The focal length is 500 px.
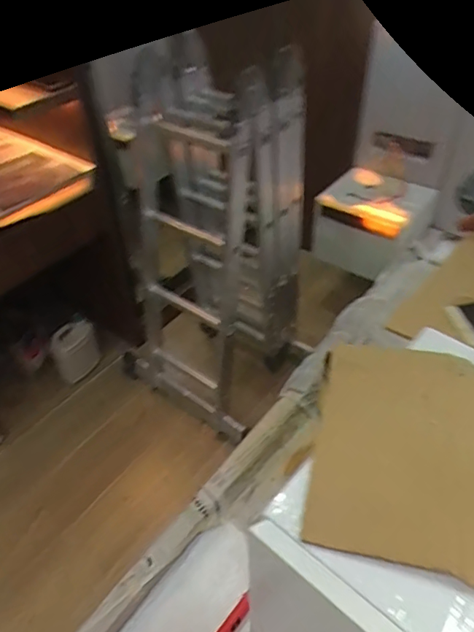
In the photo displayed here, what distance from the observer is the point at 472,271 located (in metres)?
0.766

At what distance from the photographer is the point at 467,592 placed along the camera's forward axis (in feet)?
1.310

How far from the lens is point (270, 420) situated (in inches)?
50.55

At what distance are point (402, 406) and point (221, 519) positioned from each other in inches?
29.36

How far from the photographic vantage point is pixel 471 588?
402mm

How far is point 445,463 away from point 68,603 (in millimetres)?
1262

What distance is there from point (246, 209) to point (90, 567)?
3.574 ft

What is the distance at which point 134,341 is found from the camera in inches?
76.33

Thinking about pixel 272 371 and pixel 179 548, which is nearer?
pixel 179 548

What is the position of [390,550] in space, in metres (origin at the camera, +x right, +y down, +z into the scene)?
(0.131, 0.200, 0.426)

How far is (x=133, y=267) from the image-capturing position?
194.9 centimetres

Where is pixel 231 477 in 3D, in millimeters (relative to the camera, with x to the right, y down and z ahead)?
(-13, 384, 1185)

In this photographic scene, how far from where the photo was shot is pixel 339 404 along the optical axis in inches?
20.03

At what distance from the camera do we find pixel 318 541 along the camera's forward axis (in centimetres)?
43.6

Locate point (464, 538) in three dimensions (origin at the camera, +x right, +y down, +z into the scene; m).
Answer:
(0.197, 0.192, 0.432)

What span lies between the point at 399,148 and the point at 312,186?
0.479 meters

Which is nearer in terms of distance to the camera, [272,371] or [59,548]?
[59,548]

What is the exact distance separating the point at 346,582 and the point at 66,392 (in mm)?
1618

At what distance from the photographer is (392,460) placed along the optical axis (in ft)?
1.568

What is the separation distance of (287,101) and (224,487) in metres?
0.977

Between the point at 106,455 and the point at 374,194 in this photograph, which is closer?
the point at 106,455

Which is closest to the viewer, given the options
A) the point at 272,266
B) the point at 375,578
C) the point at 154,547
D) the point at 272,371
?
the point at 375,578

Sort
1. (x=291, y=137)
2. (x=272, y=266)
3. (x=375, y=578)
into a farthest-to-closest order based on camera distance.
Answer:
(x=272, y=266) → (x=291, y=137) → (x=375, y=578)
